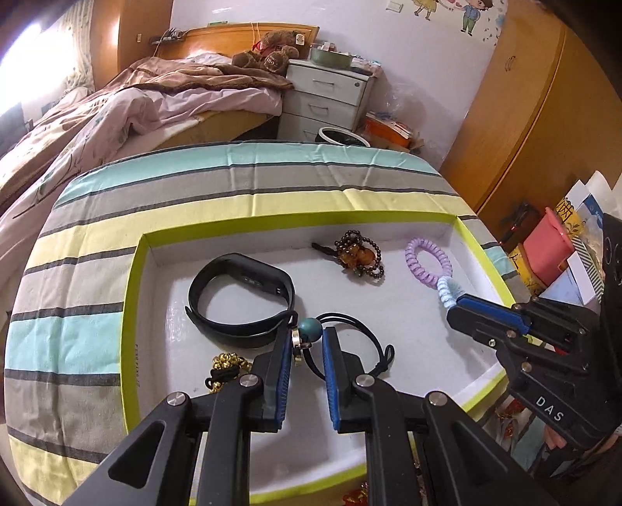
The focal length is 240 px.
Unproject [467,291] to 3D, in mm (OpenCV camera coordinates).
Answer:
(153, 18, 193)

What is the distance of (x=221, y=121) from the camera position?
0.735m

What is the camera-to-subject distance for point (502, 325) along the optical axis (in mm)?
108

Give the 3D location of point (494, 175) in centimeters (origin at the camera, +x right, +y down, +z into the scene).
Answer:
(69.7, -36.2, 63.7)

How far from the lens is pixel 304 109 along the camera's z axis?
1.004m

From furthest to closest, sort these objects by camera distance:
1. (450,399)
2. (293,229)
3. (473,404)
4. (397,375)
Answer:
(293,229) > (397,375) > (473,404) > (450,399)

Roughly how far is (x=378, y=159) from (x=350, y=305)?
253 mm

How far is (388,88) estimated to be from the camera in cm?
107.9

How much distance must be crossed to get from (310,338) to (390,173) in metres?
0.270

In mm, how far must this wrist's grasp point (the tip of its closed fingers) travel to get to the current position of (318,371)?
22

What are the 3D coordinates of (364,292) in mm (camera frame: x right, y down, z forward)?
(41, 14, 169)

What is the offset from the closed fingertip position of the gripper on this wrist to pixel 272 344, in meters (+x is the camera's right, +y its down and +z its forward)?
(-0.021, 0.006, 0.002)

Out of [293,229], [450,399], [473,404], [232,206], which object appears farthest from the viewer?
[232,206]

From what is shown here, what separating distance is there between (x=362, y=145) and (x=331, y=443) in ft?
3.796

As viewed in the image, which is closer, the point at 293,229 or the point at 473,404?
the point at 473,404

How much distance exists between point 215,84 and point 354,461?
1113 mm

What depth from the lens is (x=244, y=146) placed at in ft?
0.866

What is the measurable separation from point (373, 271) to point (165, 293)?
0.154 m

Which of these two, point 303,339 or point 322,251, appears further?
point 322,251

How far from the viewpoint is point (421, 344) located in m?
0.151

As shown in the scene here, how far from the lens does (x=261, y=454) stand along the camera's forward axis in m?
0.096

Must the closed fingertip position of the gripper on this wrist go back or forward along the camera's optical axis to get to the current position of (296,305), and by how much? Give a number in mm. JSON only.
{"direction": "forward", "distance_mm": 22}

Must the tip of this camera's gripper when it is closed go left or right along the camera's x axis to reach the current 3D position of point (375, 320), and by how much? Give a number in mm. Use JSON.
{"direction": "right", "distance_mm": 46}

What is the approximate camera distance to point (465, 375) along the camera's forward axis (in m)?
0.141

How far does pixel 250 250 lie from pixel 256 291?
0.104 feet

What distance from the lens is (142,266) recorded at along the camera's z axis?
122 mm
